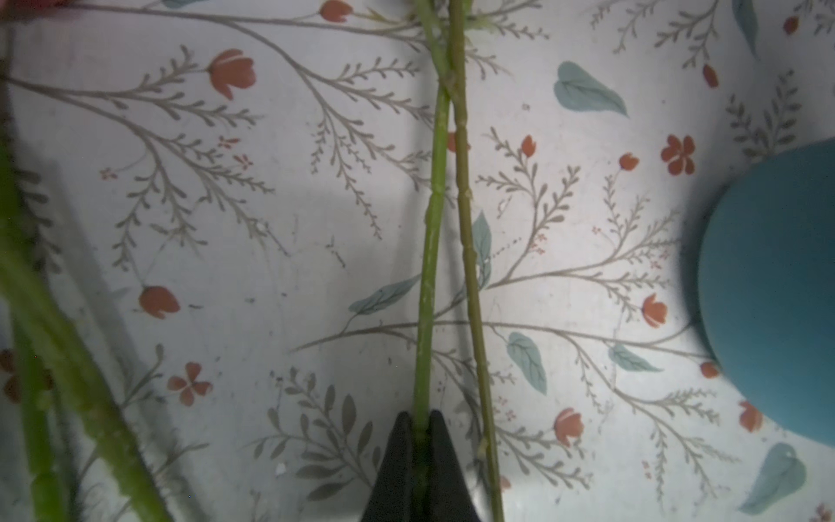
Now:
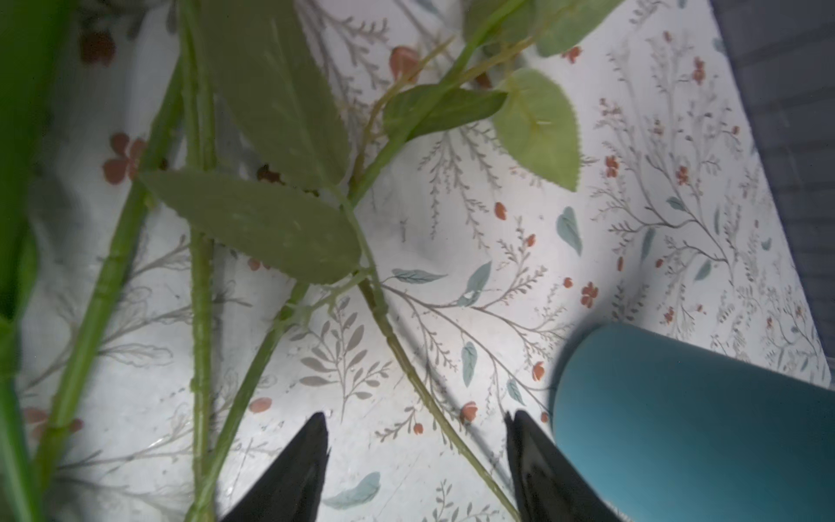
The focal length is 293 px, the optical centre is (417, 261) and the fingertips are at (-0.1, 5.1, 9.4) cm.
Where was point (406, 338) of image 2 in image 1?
[416, 378]
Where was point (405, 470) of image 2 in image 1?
out of view
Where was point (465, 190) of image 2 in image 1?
[389, 152]
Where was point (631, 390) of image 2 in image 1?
out of view
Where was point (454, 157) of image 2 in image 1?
[352, 125]
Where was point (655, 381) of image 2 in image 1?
out of view
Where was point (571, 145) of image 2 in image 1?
out of view
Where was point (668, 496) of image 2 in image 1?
out of view
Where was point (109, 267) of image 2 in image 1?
[39, 491]
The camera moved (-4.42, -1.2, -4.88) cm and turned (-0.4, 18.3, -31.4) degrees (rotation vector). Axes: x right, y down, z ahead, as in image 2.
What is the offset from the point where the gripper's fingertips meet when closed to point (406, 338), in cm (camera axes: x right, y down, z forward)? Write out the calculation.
In image 1: (416, 378)
Lens distortion: small
With the camera's turn undone = (416, 378) rotated by (0.4, -18.3, 31.4) degrees = (256, 340)
Disparity in x = 256 - 406 = -150 px
Pixels from centre = 256 - 417 = -161 px
Depth = (focal length · move right - pixels from centre · move ahead) / disparity = (293 · (-4.42) - (-161) · (-4.88)) / (-150) = (-1295.06 - 785.68) / (-150) = -2080.74 / (-150) = 13.9 cm
Right of the camera ≈ -0.6 cm
Down from the camera ≈ 3.4 cm
From the fingertips = (right, down, depth) - fingertips = (-0.6, 3.4, 13.9) - (-0.1, 5.1, 9.4) = (-0.5, -1.7, 4.5) cm
Would the fingertips close on that exact spot? no
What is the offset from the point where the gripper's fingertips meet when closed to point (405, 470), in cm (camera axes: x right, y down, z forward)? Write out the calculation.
In image 1: out of view, so can't triangulate
Depth by eye ≈ 14.8 cm
Right of the camera ≈ -0.6 cm
Down from the camera ≈ 9.9 cm
From the fingertips = (right, down, depth) - fingertips = (-0.6, 9.9, 14.8) - (-0.1, 5.1, 9.4) = (-0.5, 4.8, 5.4) cm
Would the fingertips close on that exact spot? no
